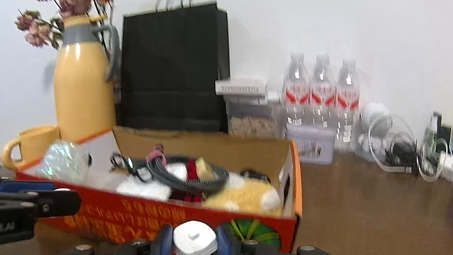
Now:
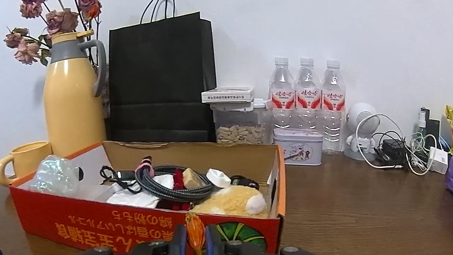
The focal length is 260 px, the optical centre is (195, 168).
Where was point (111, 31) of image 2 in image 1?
[125, 18]
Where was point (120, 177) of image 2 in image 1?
[131, 165]
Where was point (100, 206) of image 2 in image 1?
[109, 195]
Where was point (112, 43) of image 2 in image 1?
[126, 29]
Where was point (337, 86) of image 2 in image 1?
[352, 85]
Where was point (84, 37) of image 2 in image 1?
[97, 21]
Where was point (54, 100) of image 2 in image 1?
[65, 84]
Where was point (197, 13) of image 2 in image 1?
[214, 3]
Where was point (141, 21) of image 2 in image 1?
[156, 8]
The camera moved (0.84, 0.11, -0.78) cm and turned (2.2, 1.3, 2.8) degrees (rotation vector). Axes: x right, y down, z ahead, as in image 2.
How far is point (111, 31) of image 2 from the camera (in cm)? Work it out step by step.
Same point in image 1: (125, 18)
Lens distortion: too large to triangulate
Estimated depth ≈ 57.0 cm
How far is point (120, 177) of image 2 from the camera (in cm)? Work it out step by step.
Same point in image 1: (131, 165)
Lens distortion: small
Corrected for the turn = (131, 165) rotated by (-2.2, -1.3, -2.8) degrees = (125, 178)
Disparity in x = 125 - 120 = 5 px, too small to triangulate
Estimated depth ≈ 28.9 cm
